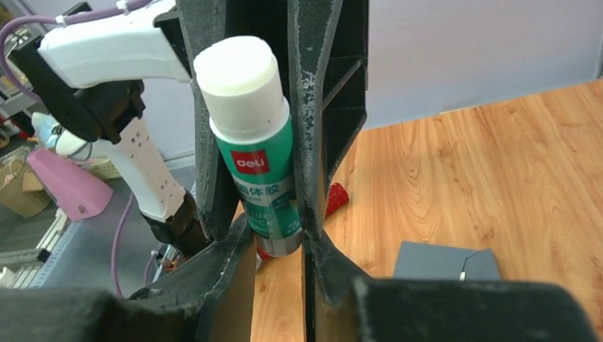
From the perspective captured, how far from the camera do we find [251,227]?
0.127 meters

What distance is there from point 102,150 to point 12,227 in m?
2.903

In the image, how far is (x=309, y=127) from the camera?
0.314ft

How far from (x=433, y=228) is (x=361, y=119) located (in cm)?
46.8

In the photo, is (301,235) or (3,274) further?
(3,274)

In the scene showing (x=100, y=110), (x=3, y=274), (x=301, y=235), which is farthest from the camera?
(x=3, y=274)

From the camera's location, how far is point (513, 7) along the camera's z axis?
62.6cm

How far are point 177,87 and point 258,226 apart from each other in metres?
0.806

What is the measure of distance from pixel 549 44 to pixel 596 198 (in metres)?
0.307

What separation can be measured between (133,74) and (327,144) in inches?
11.62

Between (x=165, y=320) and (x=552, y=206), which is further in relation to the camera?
(x=552, y=206)

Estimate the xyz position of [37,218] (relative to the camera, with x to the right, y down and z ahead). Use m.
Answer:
(-1.910, 0.347, 2.611)

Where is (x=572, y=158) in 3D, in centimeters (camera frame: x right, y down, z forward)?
(40.9, -1.9, 56.2)

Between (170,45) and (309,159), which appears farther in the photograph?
(170,45)

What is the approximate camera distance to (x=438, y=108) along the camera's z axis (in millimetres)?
789

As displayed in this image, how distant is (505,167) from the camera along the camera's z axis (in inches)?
23.40

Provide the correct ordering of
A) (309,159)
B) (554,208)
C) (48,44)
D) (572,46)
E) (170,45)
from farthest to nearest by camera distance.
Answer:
(572,46), (554,208), (48,44), (170,45), (309,159)

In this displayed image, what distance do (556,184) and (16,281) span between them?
1.152 meters

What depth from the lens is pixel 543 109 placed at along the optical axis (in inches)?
25.54

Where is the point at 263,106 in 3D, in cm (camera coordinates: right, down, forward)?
(-0.8, -1.4, 8.1)

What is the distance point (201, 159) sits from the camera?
0.097m

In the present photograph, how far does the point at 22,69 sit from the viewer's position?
374 millimetres

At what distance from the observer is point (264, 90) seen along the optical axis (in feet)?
0.260
